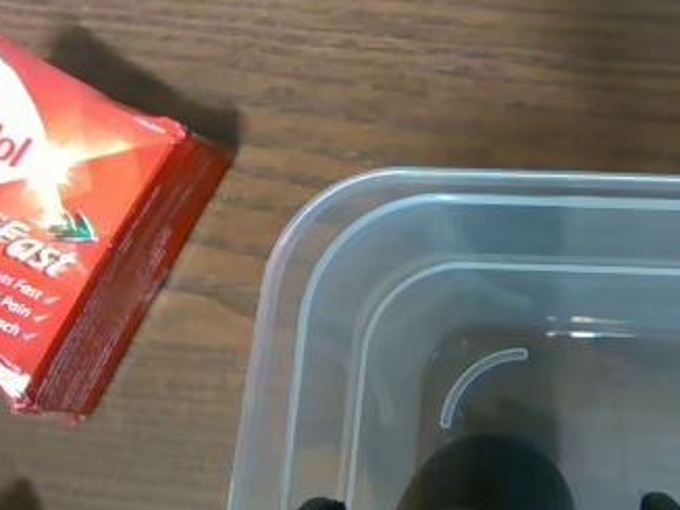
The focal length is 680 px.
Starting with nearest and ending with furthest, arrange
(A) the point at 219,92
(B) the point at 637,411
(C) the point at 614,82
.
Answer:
(B) the point at 637,411, (C) the point at 614,82, (A) the point at 219,92

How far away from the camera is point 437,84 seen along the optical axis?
210mm

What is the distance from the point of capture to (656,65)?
0.195 meters

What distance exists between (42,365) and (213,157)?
0.236 ft

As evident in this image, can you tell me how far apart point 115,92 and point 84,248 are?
7.0cm

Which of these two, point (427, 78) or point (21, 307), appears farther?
point (427, 78)

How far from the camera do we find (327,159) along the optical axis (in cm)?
21.2

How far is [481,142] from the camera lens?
0.202m

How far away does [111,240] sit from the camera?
185 mm

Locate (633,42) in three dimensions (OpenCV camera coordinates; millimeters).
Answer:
(90, -66, 199)

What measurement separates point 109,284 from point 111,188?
0.025 meters

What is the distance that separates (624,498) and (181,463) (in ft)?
0.407

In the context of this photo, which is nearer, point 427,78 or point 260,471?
point 260,471

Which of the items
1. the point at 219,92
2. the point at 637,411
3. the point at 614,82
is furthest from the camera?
the point at 219,92

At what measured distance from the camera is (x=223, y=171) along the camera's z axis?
21.7 centimetres

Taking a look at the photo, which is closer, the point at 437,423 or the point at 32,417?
the point at 437,423

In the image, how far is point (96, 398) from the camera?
20.9cm

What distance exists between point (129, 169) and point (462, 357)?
0.331 ft

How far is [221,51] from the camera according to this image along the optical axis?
0.228 metres

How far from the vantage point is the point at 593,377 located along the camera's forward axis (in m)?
0.178

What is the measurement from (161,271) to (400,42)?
0.100 metres

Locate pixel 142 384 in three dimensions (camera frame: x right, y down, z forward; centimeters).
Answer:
(-5.6, 3.8, 20.8)

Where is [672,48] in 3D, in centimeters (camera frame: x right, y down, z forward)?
(10.2, -6.4, 19.5)
